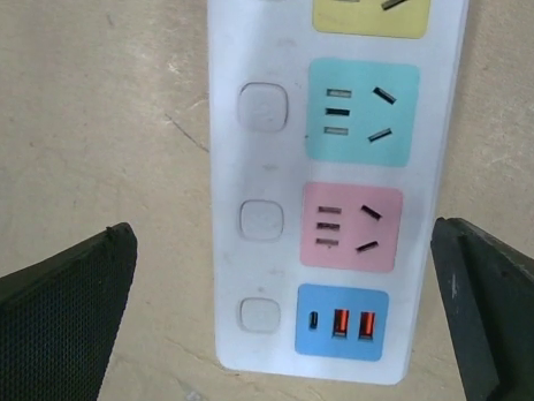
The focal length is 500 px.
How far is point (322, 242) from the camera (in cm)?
17.6
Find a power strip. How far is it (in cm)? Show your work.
Position in the image: (229, 153)
Endpoints: (210, 124), (448, 124)
Apparent size = 448 - 210 = 238 px
Physical size ≈ 7.7 cm
Distance = focal length · physical size / apparent size = 500 · 7.7 / 238 = 16.2 cm
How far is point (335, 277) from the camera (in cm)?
18.1
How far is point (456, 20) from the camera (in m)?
0.14
